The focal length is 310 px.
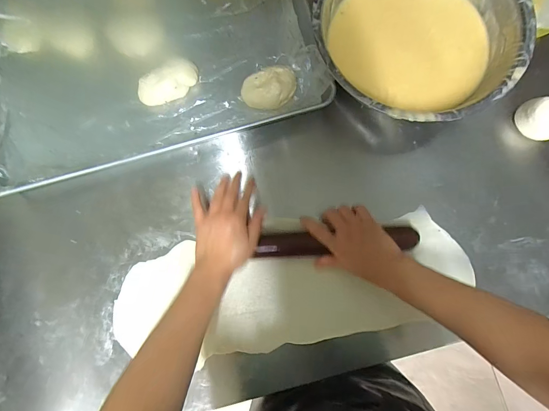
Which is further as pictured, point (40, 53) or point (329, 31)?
point (40, 53)

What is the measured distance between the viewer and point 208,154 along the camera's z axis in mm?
529

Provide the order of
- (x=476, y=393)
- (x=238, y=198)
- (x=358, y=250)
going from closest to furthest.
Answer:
(x=358, y=250), (x=238, y=198), (x=476, y=393)

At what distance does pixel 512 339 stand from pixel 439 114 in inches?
11.44

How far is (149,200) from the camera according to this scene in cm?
52.3

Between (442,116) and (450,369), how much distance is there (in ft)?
4.04

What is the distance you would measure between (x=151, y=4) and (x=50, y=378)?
2.165 feet

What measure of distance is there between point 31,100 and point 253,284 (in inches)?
20.92

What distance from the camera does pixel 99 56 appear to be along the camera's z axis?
571mm

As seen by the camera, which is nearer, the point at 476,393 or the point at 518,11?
the point at 518,11

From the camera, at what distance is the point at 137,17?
1.828 feet

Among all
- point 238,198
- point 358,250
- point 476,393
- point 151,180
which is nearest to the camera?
point 358,250

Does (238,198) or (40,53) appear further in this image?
(40,53)

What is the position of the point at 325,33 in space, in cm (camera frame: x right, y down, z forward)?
(8.6, -29.3, 51.2)

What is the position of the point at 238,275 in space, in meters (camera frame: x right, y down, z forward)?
(-0.059, 0.113, 0.494)

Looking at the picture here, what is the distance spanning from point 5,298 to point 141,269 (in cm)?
23.4

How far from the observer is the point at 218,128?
0.53 meters

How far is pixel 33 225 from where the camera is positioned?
0.53 m

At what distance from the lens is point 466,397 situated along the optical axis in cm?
123.7

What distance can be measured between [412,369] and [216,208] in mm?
1251

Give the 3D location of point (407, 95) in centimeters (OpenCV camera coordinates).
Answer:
(22.1, -18.2, 50.2)

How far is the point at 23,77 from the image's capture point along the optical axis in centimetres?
56.9

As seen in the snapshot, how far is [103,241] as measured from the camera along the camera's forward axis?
1.700ft
